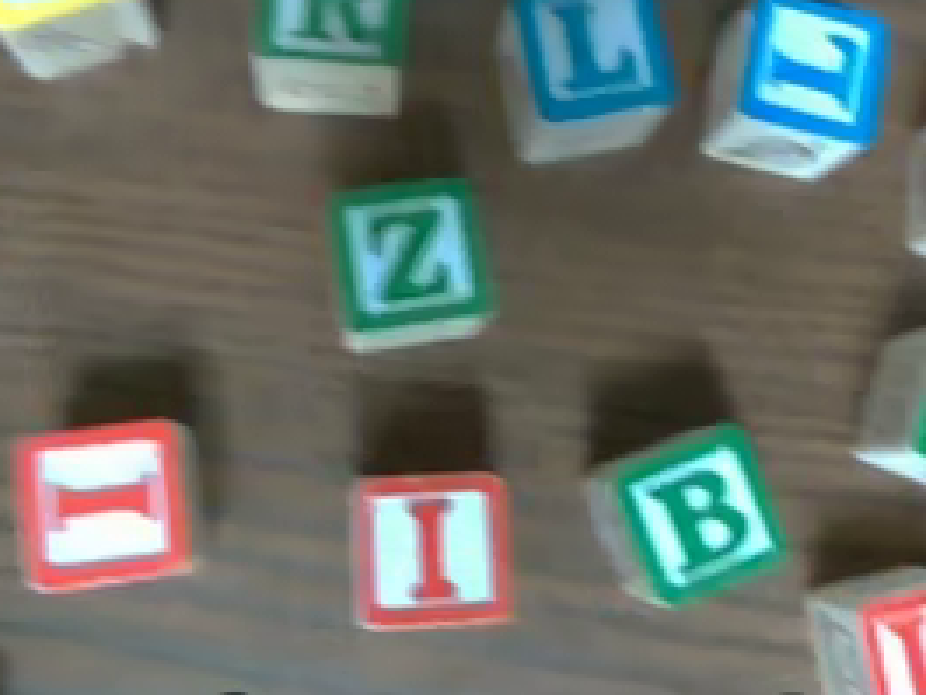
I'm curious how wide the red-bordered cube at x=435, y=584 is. about 0.031 m
